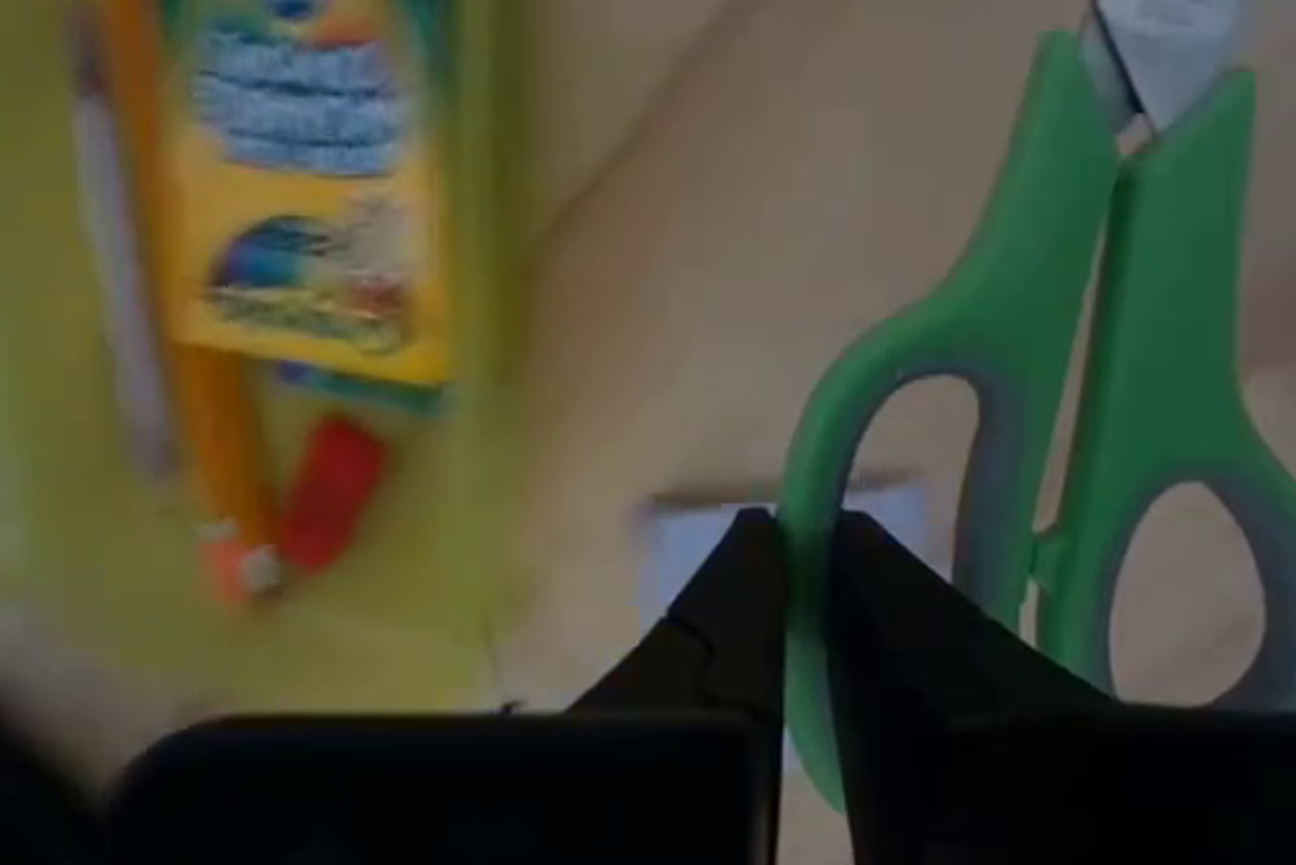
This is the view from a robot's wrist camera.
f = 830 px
[request] Taking x to grow rightward, would the offset dx = x_object - x_centre for the small red eraser seen at 342,471 be positive or negative? Return JSON.
[reply] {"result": "negative"}
[request] In photo terms, if a rope tied to the green-handled scissors seen at 1163,432 is pulled rightwards, does the green-handled scissors seen at 1163,432 move away from the centre or toward the centre? Return JSON.
[reply] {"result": "away from the centre"}
[request] Scanning the image from left to right, is the small red eraser seen at 342,471 passed before the green-handled scissors seen at 1163,432? Return JSON.
[reply] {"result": "yes"}
[request] If this scene were split into depth-ordered layers for compositing, would the layer for the small red eraser seen at 342,471 sit above the layer for the green-handled scissors seen at 1163,432? Return JSON.
[reply] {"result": "no"}
